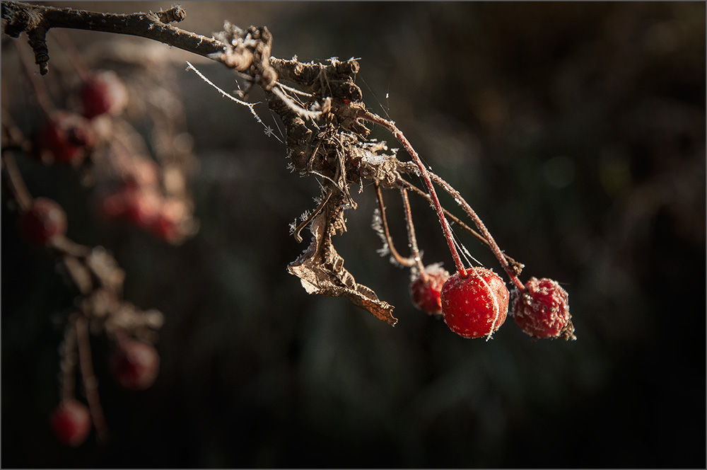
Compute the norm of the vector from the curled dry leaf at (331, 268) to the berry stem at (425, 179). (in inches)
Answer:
0.8
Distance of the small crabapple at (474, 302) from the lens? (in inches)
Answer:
3.4
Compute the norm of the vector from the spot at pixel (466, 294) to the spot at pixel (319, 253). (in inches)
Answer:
0.9
